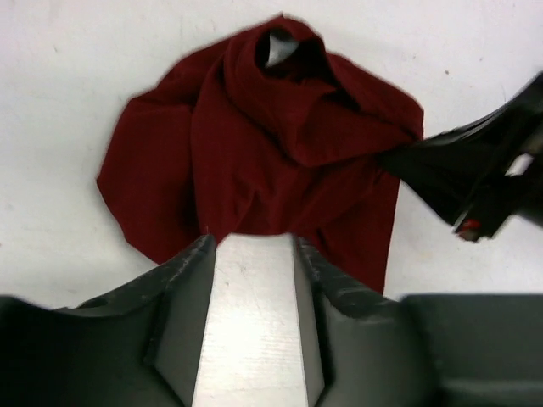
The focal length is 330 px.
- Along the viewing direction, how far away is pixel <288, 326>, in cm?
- ~32.8 cm
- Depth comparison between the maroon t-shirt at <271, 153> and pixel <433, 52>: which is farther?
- Pixel <433, 52>
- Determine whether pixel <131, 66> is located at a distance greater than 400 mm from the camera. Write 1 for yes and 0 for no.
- 0
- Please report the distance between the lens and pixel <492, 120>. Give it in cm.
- ~19.8 cm
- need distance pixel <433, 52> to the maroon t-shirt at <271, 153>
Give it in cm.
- ~33.0 cm
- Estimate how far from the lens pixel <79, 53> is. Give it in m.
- ~0.288 m
